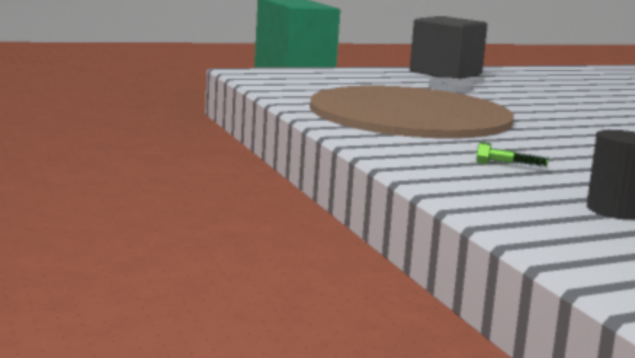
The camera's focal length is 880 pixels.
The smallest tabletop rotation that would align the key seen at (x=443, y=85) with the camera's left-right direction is 48 degrees.
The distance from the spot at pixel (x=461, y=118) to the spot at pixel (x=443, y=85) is 0.09 m.
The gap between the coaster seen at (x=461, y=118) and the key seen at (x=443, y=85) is 0.02 m.
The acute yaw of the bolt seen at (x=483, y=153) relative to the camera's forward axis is 72 degrees.
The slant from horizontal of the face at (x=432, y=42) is 90 degrees.
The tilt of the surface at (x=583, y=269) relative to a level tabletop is 0 degrees.
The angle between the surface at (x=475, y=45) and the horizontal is 90 degrees.
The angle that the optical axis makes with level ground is 17 degrees.
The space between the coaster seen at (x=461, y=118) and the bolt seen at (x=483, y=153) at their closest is 0.03 m.
